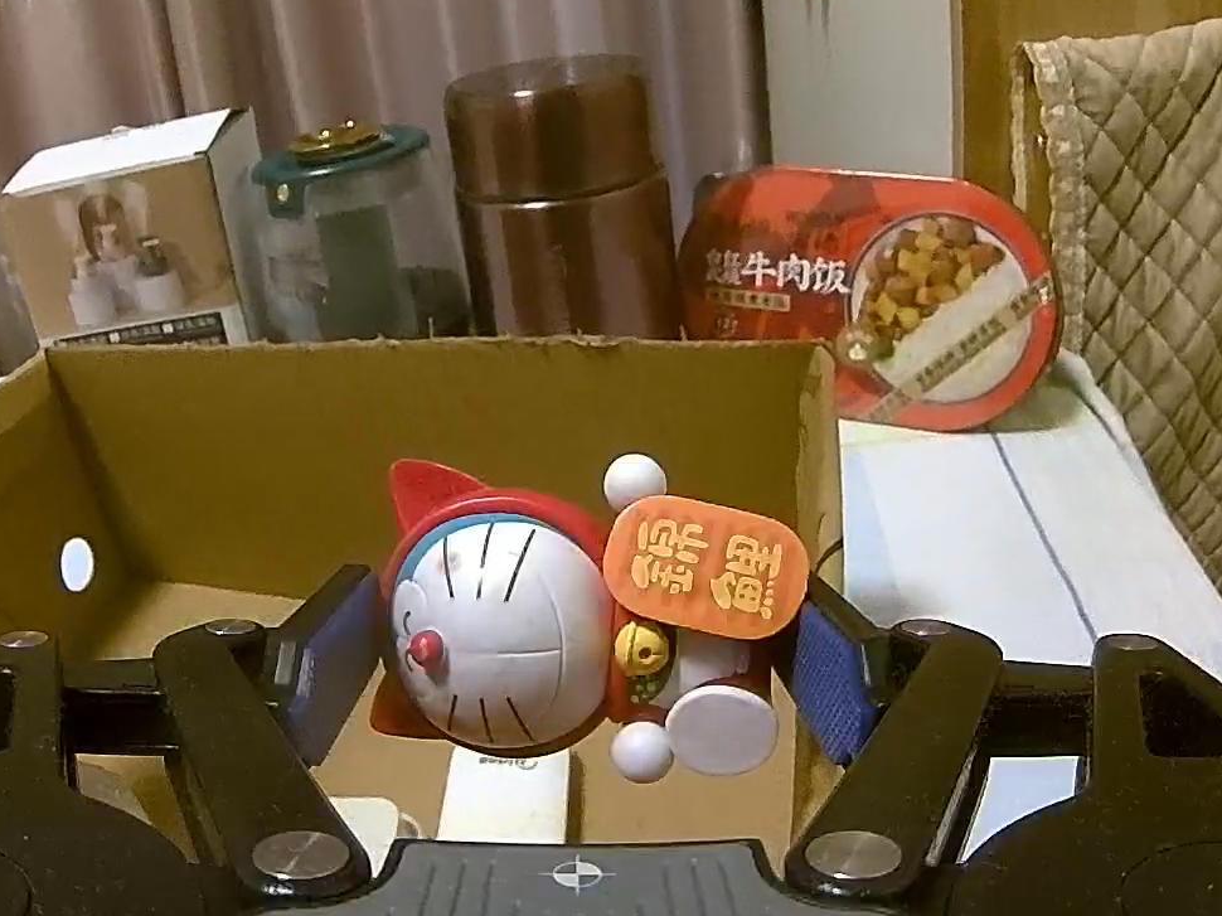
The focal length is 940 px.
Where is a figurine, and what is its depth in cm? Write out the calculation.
Position in the image: (532, 626)
Edges: (383, 571), (765, 641)
Size in pixels = sqrt((765 - 383)^2 + (641 - 571)^2) = 388 px
Real size ≈ 5.4 cm
Distance = focal length * real size / size in pixels = 940 * 5.4 / 388 = 13.1 cm
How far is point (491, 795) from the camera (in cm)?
28.6
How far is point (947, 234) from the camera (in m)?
0.442
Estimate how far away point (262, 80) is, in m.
1.331
